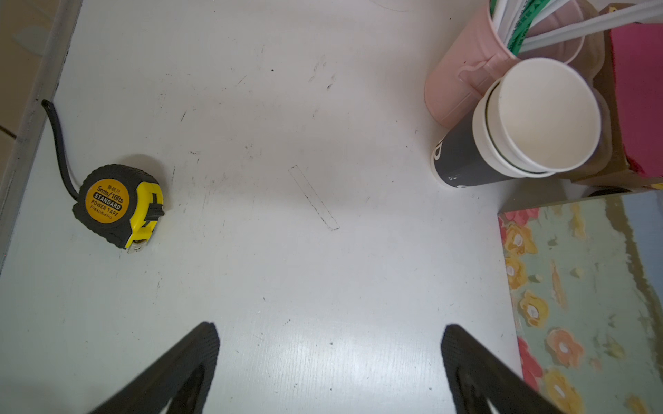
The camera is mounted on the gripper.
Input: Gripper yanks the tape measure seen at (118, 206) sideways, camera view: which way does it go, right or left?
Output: right
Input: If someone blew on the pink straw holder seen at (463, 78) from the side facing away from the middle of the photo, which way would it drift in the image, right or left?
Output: left
